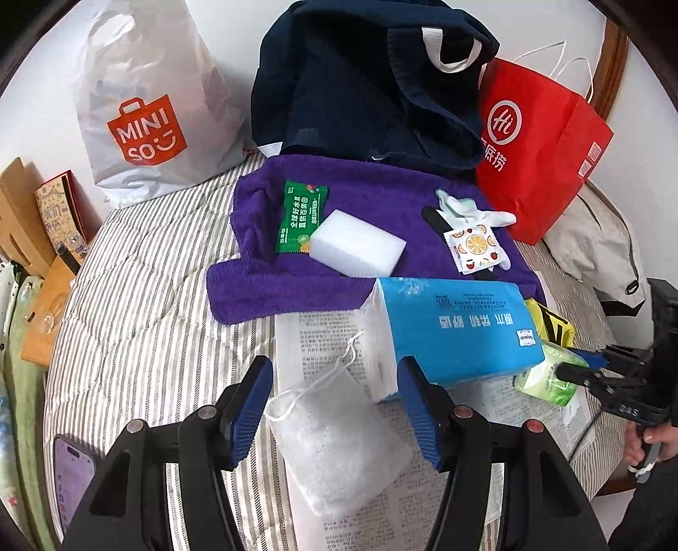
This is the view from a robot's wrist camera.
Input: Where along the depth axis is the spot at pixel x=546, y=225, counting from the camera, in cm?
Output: Roughly 32.3 cm.
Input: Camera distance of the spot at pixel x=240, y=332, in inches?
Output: Depth: 8.5 in.
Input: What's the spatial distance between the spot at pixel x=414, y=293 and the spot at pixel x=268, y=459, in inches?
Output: approx 6.5 in
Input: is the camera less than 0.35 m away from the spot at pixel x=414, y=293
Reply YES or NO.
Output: YES
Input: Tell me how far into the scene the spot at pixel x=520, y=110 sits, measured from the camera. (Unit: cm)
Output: That's 24.2 cm.
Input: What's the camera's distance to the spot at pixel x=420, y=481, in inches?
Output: It's about 6.3 in away.
